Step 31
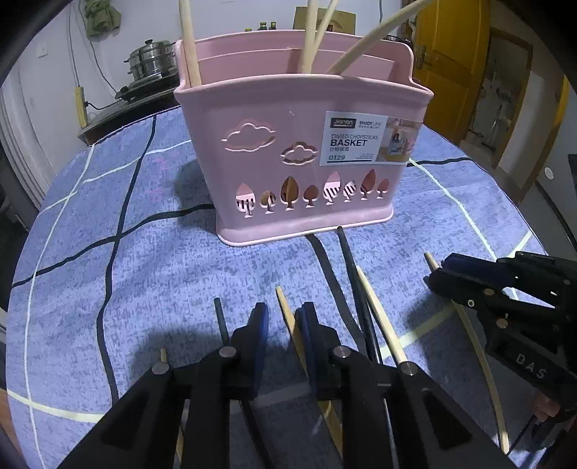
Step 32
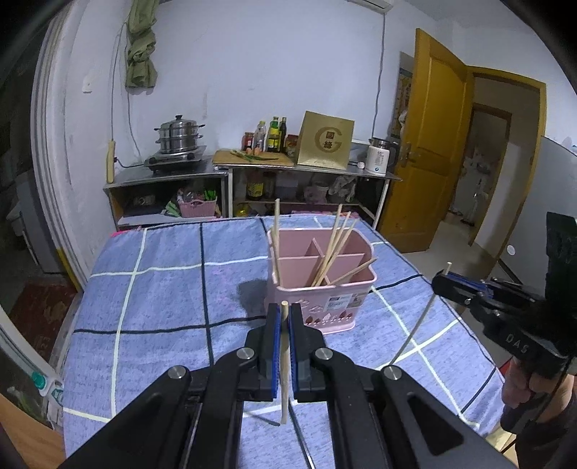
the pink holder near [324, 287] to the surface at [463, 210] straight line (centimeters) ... 412
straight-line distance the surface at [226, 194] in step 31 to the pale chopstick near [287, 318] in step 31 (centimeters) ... 8
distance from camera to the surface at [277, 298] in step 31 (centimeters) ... 13
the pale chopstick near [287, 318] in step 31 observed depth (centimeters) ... 12
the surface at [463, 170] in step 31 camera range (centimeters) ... 22
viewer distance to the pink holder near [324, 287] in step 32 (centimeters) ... 28
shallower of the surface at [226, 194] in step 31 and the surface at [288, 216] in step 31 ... surface at [226, 194] in step 31
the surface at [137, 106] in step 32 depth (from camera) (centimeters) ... 103
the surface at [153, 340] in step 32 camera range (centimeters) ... 28
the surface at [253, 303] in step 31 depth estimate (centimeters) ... 13
